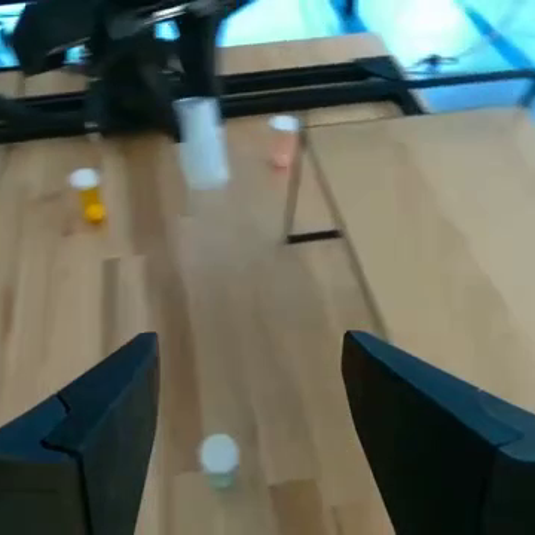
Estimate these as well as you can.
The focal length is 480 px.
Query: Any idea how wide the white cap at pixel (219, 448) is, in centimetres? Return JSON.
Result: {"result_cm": 2.7}
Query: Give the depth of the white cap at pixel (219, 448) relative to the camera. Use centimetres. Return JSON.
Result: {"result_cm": 33.4}
